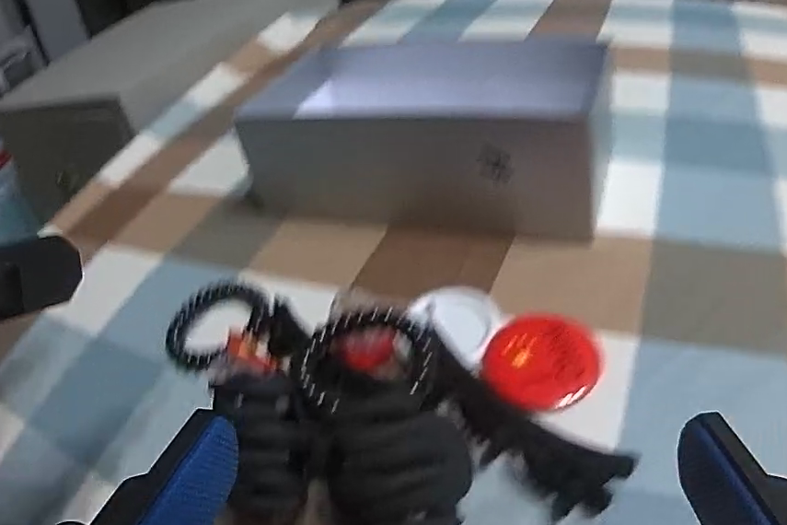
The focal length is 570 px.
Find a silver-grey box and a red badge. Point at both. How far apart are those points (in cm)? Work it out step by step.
Silver-grey box: at (453, 135), depth: about 23.7 cm
Red badge: at (545, 365), depth: about 19.8 cm
Difference in the image plane: about 9.5 cm
Depth difference = 23.7 - 19.8 = 3.9 cm
Distance = sqrt(difference in the image plane^2 + depth difference^2) = sqrt(9.5^2 + 3.9^2) = 10.3 cm
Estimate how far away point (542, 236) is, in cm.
25.7
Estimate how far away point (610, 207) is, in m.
0.271
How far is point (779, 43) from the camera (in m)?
0.418
